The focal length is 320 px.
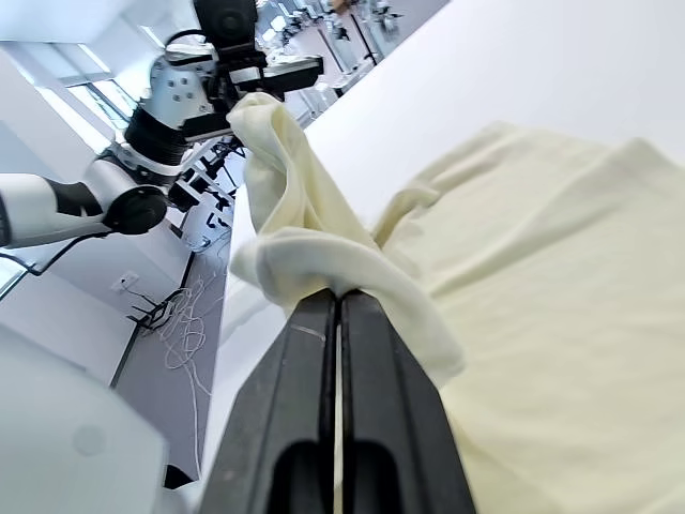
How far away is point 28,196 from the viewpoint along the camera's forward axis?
288 mm

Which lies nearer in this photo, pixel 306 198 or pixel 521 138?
pixel 306 198

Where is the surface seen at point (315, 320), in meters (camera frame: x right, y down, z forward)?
(-0.006, 0.010, 0.075)

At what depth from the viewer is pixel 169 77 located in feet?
0.901

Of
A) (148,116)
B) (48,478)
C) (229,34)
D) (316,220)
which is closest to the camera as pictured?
(316,220)

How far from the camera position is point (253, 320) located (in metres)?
0.366

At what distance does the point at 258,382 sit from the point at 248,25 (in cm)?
26.6

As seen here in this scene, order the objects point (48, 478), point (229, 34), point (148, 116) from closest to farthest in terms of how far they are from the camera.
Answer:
point (48, 478) → point (229, 34) → point (148, 116)

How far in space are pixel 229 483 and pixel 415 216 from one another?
289 millimetres

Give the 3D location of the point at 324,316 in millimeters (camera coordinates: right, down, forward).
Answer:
(-4, 10, 77)

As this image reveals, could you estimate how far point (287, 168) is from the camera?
121 millimetres

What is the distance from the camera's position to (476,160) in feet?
1.005

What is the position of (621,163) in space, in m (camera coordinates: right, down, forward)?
(0.183, -0.074, 0.212)

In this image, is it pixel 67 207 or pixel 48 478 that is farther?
pixel 67 207

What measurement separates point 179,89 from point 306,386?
1.031 feet

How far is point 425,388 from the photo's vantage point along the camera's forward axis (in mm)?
62

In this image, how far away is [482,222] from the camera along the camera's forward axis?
0.835 feet

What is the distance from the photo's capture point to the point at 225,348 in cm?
36.4

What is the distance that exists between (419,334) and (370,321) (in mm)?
41

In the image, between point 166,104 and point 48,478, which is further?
point 166,104

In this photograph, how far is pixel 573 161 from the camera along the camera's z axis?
236 mm
